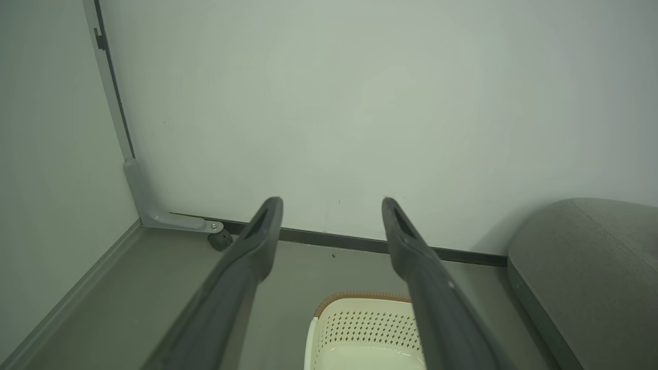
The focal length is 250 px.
> Using depth, how far is the spot at column 179, row 241 from the spot at column 414, row 207?
~67.4 cm
> Quick one: the spot at column 179, row 241 or the spot at column 144, row 273, which is farther out from the camera?
The spot at column 179, row 241
> Kindly provide the distance between the spot at column 591, row 331 and the spot at column 337, row 192.
~60.9 cm
> Checking: how far is the spot at column 354, row 52 from my camera right now?
~48.4 cm
> What distance is the spot at column 414, row 207 from the camera at?
~68.9 cm
